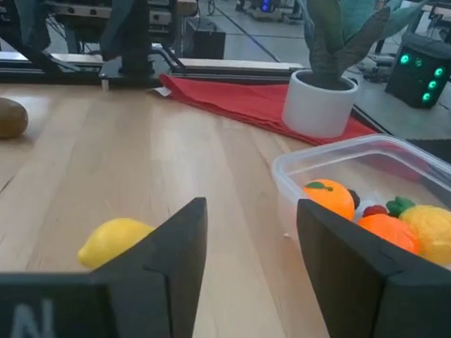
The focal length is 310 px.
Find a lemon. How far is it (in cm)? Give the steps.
Location: (116, 241)
Edge pixels: (79, 260), (138, 221)
Size in pixels = √((138 - 79)² + (260 - 221)²) = 71 px
Real size ≈ 5.0 cm
Distance from the camera = focal length · real size / size in pixels = 310 · 5.0 / 71 = 21.8 cm
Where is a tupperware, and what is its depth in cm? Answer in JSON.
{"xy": [390, 203], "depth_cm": 30.6}
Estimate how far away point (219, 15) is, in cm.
474.5
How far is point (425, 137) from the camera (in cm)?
242.2
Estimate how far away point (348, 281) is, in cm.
7.1
